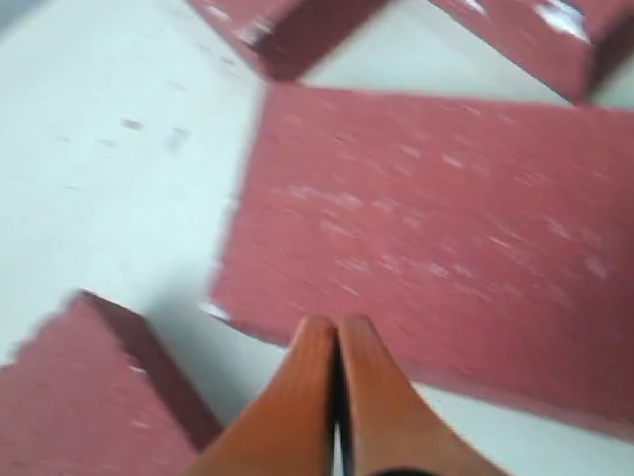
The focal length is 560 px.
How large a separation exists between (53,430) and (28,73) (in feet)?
0.875

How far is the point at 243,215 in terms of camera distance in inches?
9.95

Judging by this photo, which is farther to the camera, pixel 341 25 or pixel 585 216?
pixel 341 25

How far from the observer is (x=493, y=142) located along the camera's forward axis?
23.5cm

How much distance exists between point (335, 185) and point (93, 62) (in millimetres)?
234

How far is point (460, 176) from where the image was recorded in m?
0.234

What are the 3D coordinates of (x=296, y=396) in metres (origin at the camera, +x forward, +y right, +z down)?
(0.085, -0.003, 0.023)

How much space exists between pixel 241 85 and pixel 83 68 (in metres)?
0.121

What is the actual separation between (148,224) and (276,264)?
0.119 m

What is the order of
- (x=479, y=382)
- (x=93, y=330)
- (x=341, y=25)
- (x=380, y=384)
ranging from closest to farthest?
(x=380, y=384), (x=479, y=382), (x=93, y=330), (x=341, y=25)

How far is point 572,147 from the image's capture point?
8.88 inches

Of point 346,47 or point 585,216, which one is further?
point 346,47

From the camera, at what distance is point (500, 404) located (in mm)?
237

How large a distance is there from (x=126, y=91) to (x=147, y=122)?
3.3cm

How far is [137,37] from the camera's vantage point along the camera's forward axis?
38.4 cm

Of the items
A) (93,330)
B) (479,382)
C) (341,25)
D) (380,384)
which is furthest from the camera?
(341,25)

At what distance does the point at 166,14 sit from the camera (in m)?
0.384

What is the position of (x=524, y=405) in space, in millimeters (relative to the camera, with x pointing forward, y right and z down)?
(222, 80, 64)

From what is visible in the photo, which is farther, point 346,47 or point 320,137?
point 346,47

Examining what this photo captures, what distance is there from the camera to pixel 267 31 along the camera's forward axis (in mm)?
301

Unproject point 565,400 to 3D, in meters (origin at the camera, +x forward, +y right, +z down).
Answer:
(0.195, 0.085, 0.055)

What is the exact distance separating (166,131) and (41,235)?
0.096m

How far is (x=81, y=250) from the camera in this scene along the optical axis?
33.1 centimetres
